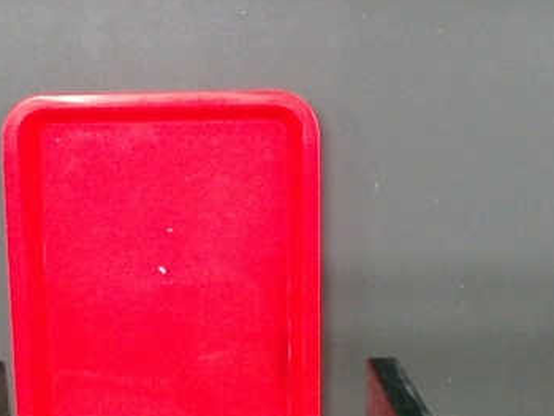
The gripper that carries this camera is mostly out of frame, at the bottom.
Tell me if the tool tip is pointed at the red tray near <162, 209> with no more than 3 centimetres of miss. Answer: No.
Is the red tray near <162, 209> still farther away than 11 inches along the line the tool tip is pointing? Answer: Yes.
